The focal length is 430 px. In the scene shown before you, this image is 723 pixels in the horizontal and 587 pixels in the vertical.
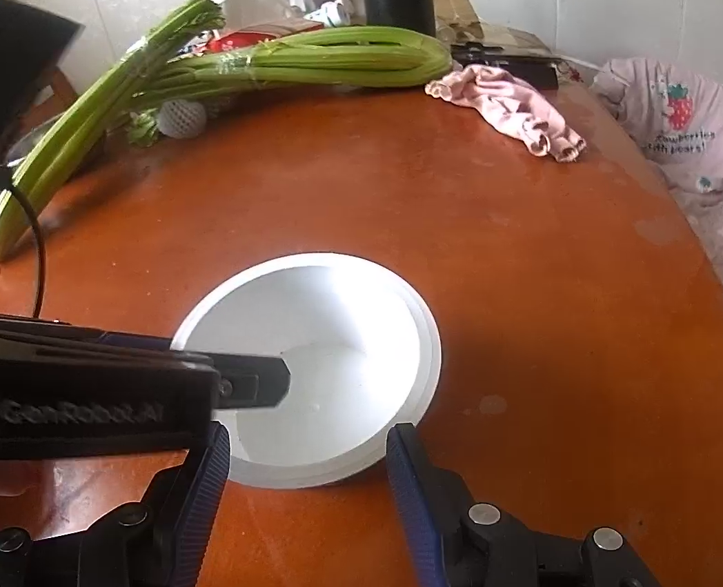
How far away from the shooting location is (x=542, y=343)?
0.22 meters

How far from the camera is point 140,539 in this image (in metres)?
0.06

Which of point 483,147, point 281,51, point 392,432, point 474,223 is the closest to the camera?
point 392,432

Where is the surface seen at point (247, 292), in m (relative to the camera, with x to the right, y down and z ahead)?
(-0.047, -0.001, 0.172)

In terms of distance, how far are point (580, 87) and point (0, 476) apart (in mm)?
677

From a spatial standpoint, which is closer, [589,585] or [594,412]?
[589,585]

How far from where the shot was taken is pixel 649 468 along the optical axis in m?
0.16

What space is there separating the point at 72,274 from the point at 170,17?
34.8 centimetres

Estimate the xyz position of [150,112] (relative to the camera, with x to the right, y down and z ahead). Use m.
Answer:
(-0.253, -0.232, 0.449)

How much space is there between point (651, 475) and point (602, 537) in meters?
0.13

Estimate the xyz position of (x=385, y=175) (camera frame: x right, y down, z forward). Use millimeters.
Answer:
(21, -97, 342)

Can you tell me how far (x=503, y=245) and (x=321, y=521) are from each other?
0.664ft

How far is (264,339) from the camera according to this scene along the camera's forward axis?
0.595 ft

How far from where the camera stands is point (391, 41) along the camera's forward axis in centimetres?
45.1

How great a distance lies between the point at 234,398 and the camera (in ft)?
0.43

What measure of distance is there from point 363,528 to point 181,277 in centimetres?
20.5

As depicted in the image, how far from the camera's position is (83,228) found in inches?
13.63

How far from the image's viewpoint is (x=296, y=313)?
181 millimetres

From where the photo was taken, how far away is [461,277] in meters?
0.26

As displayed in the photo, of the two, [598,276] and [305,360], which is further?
[598,276]

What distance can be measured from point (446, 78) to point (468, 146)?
12.4 centimetres

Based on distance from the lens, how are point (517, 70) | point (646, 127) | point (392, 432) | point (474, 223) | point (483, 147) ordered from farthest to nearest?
point (646, 127) > point (517, 70) > point (483, 147) > point (474, 223) > point (392, 432)

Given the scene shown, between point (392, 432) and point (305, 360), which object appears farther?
point (305, 360)
